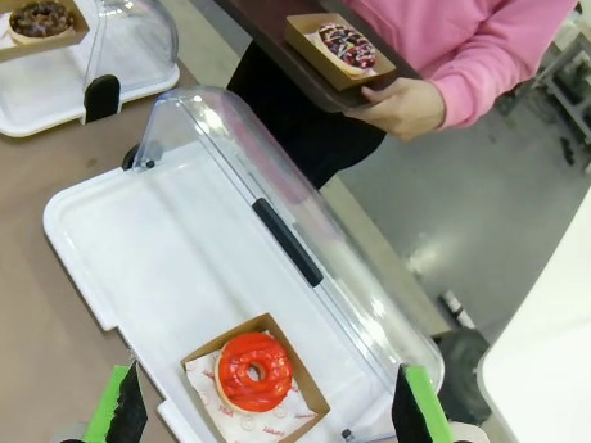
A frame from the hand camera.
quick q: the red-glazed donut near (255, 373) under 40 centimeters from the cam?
No
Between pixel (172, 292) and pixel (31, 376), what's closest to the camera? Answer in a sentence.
That would be pixel (31, 376).
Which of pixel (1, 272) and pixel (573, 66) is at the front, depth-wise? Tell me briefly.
Pixel (1, 272), by the look of it.
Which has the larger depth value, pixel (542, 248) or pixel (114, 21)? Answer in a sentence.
Pixel (542, 248) is more distant.
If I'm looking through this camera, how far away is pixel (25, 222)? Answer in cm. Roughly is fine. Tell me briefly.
About 50 centimeters from the camera.
